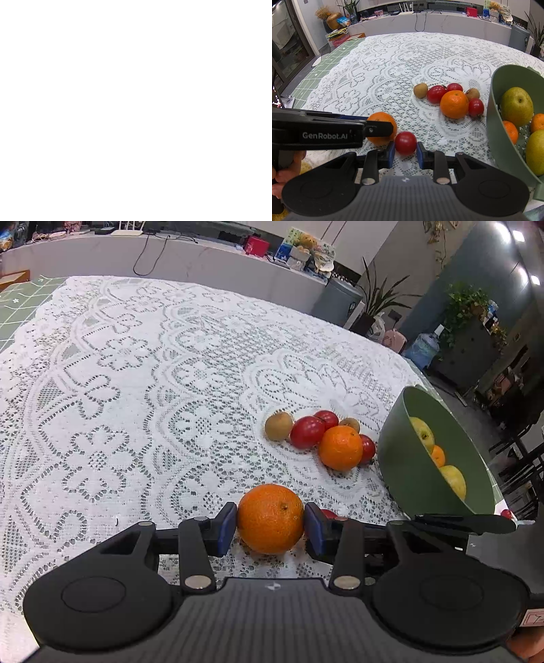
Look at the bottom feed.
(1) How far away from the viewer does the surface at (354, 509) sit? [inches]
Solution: 9.2 in.
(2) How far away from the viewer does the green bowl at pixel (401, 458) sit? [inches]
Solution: 9.1 in.
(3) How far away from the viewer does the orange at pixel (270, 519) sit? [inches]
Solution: 5.5 in.
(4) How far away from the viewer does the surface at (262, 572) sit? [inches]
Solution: 6.5 in.
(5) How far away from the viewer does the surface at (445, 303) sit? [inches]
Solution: 75.4 in.
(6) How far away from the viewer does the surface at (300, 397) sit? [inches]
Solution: 12.1 in.
